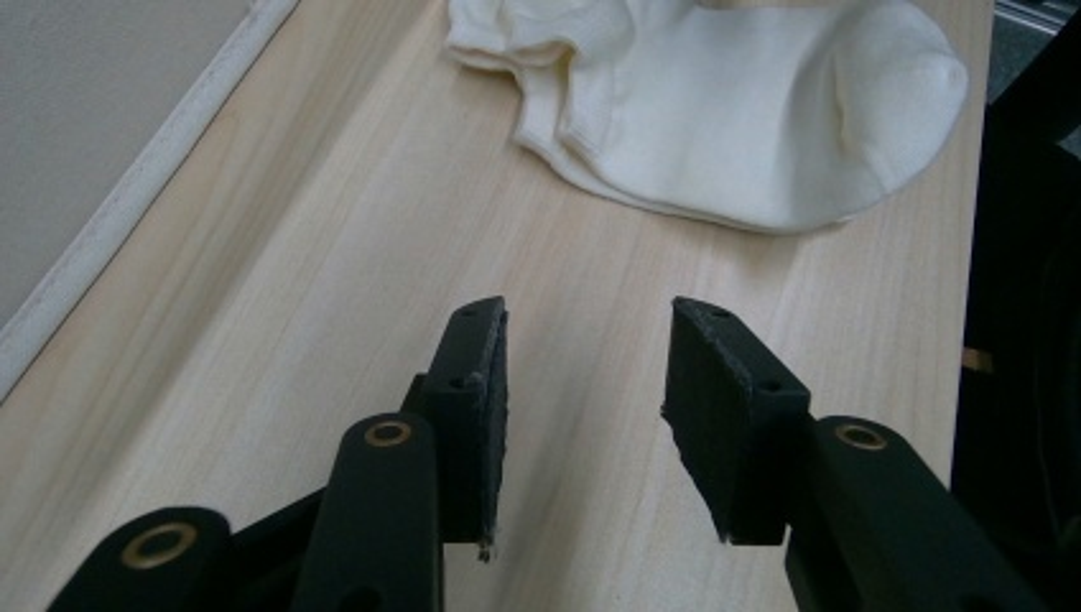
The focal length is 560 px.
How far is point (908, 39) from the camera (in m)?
0.146
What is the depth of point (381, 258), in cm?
16.1
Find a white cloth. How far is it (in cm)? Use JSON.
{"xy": [745, 118], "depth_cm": 18.7}
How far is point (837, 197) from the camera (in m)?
0.159
